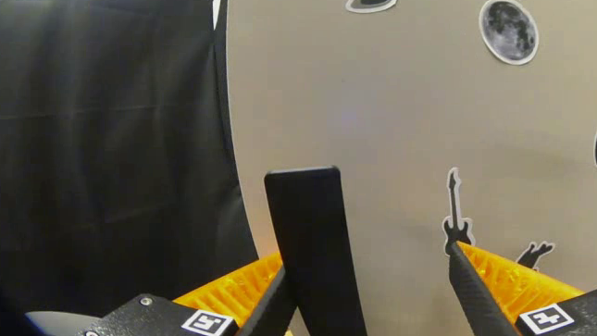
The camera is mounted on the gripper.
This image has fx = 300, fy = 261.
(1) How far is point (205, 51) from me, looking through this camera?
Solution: 108.4 cm
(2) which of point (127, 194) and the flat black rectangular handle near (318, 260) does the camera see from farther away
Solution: point (127, 194)
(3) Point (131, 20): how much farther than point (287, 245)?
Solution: 67.4 cm
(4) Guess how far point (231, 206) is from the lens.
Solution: 112.4 cm
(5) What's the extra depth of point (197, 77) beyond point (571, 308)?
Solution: 99.6 cm
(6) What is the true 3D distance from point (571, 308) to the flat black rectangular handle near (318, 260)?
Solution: 10.1 cm
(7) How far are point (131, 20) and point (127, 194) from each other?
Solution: 63.4 cm
